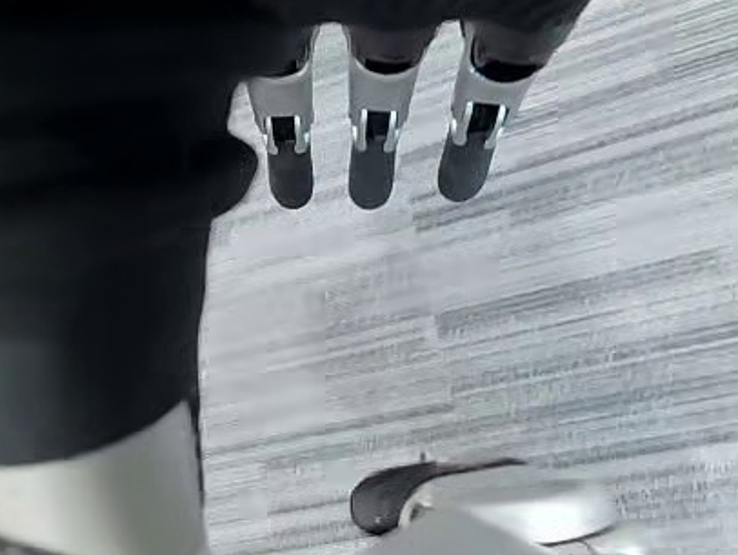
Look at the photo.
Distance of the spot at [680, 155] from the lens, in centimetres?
57.8 cm

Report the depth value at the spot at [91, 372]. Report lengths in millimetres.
60 mm

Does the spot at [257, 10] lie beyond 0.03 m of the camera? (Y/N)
Y

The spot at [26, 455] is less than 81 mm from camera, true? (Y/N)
Y

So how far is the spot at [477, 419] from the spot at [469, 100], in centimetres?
44.4 cm

